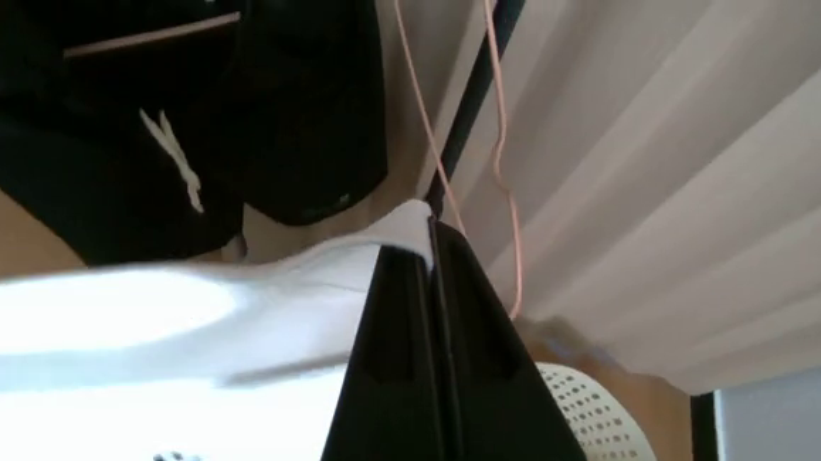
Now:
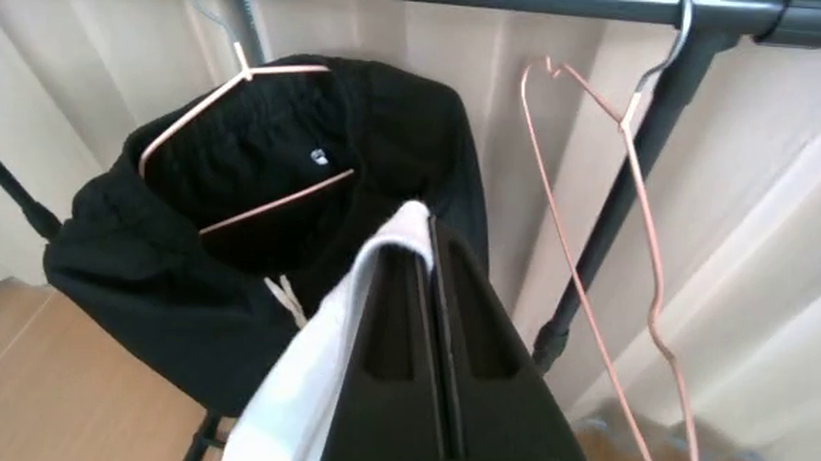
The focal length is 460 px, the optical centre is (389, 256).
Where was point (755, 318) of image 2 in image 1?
[613, 223]
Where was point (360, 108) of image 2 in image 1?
out of view
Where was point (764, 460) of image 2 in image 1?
[607, 354]
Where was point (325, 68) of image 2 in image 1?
out of view
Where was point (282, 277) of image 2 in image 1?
[161, 115]
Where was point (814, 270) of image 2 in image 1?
[663, 181]
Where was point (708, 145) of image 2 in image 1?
[593, 46]
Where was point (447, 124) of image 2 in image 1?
out of view
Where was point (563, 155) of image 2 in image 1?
[463, 37]
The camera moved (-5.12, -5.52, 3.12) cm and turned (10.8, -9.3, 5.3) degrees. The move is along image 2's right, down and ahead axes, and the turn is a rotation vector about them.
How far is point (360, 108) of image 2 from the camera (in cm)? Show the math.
Same point in image 1: out of view, so can't triangulate
Depth: about 45.0 cm
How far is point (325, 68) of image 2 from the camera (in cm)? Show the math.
Same point in image 1: out of view, so can't triangulate
Depth: about 41.4 cm
